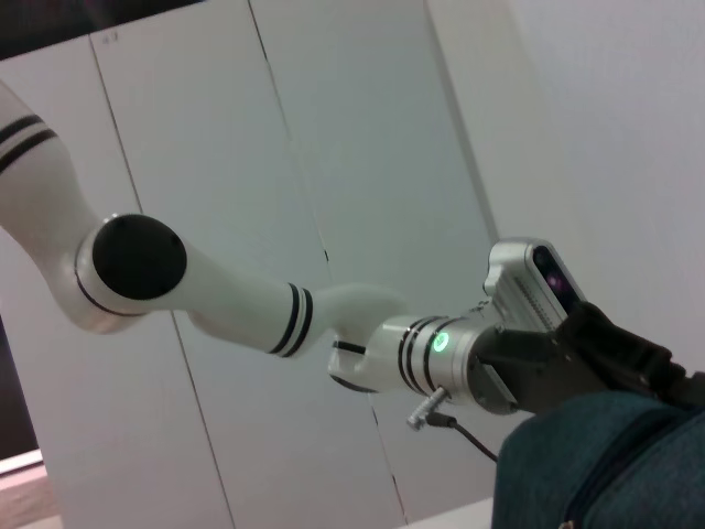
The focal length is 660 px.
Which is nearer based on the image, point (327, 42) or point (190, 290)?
point (190, 290)

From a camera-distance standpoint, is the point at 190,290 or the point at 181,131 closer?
the point at 190,290

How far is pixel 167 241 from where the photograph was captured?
450 mm

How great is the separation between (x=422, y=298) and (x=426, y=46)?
0.547 m

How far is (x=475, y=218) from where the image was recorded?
143.1cm

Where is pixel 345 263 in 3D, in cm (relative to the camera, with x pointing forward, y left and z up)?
(143.9, 3.1, 0.6)

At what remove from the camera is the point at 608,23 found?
31.81 inches

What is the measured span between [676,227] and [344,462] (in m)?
0.846

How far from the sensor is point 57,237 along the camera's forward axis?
0.444 meters

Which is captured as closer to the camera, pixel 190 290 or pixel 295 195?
pixel 190 290

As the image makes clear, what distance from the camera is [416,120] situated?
1.454 metres

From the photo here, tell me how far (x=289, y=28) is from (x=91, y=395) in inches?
35.18

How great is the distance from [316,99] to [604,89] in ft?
2.474

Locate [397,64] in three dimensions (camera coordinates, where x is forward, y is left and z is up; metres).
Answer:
(1.464, -0.082, 0.442)

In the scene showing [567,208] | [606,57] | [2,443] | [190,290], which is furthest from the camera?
[2,443]

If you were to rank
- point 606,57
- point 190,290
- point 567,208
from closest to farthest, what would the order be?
point 190,290
point 606,57
point 567,208

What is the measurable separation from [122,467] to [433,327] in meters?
1.115

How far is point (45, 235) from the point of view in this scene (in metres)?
0.442

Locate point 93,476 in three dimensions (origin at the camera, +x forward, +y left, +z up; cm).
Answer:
(138.4, 54.8, -43.1)

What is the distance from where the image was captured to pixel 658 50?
0.735 meters

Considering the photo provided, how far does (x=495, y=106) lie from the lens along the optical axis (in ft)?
3.944

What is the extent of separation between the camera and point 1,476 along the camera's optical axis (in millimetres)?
2955

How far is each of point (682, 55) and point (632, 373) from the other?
50.7cm
